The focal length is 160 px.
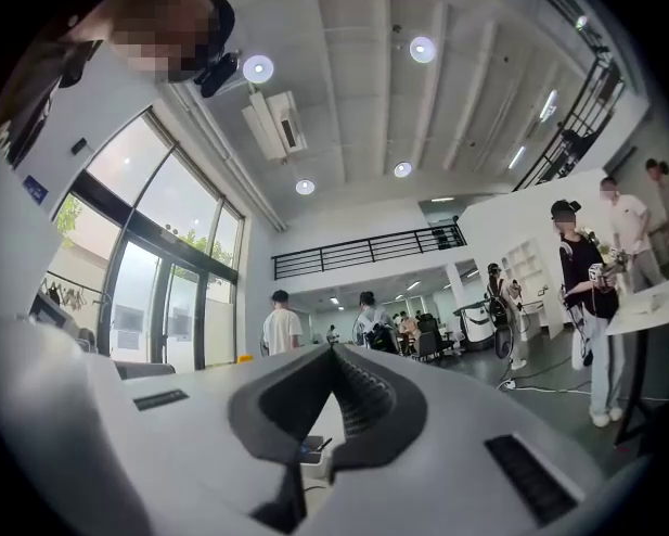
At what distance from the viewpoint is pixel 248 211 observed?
4.167 m

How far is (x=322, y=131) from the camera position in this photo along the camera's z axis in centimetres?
376.7

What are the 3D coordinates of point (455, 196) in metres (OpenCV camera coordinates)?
(4.598, -2.684, 5.059)

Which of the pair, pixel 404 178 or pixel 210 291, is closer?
pixel 210 291

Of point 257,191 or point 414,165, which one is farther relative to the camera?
point 414,165

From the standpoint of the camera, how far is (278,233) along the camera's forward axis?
5652mm

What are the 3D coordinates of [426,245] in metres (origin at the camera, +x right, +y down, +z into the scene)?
(2.845, -0.682, 4.640)

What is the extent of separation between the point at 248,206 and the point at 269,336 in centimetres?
387.4

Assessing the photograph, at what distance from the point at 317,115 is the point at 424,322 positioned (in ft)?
18.914

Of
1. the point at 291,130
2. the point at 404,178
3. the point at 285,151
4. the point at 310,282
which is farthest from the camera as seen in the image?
the point at 404,178

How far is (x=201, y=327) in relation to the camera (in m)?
2.326

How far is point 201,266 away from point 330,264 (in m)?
3.293

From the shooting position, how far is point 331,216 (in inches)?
217.28

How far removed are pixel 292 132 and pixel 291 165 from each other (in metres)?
2.061

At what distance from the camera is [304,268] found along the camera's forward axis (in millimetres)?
4961

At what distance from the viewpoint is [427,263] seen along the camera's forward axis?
4.318 meters

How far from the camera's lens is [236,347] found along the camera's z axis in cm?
308.8

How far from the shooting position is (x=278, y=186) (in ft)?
16.877

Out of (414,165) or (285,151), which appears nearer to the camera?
(285,151)

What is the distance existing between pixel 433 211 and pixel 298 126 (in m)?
5.628

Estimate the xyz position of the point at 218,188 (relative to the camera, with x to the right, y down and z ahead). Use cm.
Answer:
(-277.9, -189.2, 321.5)

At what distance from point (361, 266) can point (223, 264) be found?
3.499 metres

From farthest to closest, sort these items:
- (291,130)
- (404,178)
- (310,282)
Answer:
(404,178)
(310,282)
(291,130)
